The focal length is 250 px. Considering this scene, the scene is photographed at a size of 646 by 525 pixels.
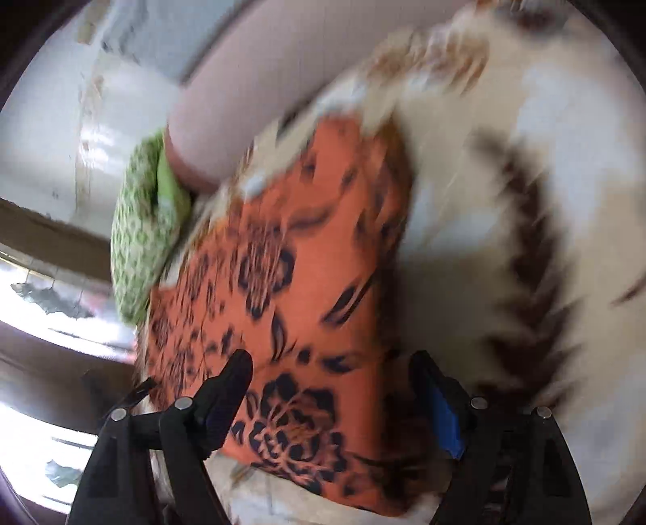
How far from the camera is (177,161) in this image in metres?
0.428

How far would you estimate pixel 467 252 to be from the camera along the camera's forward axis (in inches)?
4.62

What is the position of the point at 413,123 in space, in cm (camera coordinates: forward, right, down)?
(16.1, 6.9, -12.9)

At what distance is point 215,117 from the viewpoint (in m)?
0.342

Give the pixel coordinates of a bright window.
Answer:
[36, 291]

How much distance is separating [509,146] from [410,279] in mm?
109

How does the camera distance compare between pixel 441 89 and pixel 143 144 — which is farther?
pixel 143 144

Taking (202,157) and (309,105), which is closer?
(309,105)

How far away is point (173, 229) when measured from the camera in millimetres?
448

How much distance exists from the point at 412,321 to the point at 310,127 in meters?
0.276

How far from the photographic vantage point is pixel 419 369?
9.6cm

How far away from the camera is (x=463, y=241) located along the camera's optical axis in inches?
4.75

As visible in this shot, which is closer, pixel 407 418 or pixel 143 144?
pixel 407 418

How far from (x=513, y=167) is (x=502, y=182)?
13 mm

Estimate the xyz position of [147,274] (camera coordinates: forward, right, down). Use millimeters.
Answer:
(505, -446, -25)

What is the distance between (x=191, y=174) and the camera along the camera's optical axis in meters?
0.447

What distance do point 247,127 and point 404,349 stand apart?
0.425 m

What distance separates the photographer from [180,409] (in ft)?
0.225
